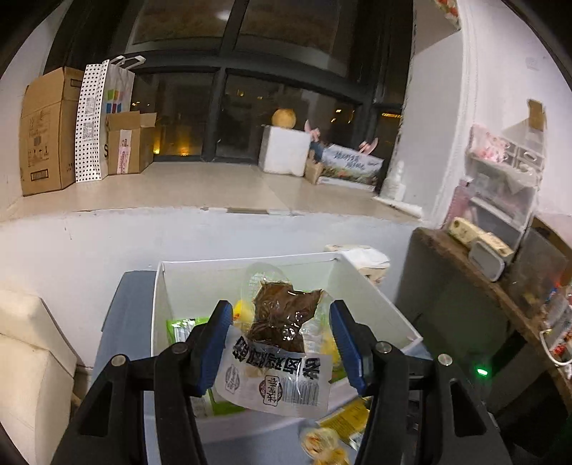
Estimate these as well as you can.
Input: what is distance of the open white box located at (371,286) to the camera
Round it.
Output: 0.30 m
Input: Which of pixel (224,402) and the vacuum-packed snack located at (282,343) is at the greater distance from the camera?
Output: pixel (224,402)
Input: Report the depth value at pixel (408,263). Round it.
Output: 0.73 m
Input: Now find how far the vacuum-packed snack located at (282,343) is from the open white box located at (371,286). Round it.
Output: 0.22 m
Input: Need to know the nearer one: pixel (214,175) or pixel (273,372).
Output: pixel (273,372)
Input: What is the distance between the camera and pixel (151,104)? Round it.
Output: 0.65 m
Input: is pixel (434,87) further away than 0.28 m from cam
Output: yes
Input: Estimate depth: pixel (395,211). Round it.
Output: 0.69 m
